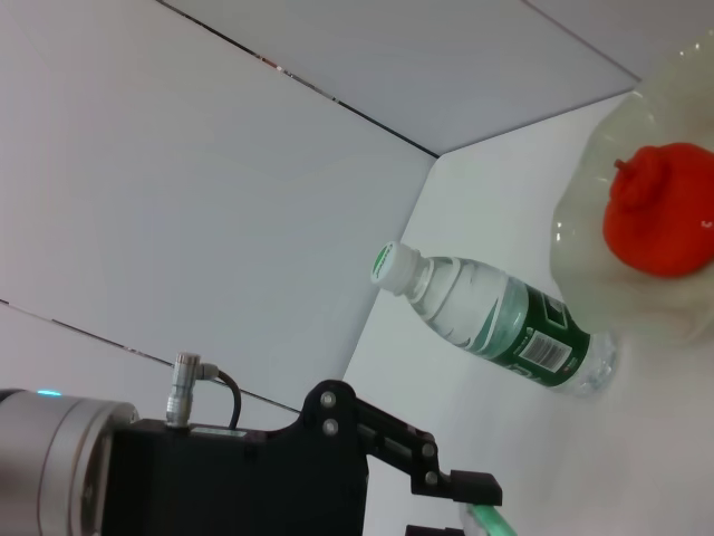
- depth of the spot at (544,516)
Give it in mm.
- About 468mm
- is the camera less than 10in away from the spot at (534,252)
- No
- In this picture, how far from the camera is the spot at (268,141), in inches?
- About 34.7in
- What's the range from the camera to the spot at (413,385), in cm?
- About 72.4cm
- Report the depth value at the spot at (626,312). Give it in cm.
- About 42.5cm
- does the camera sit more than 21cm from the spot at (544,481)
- Yes
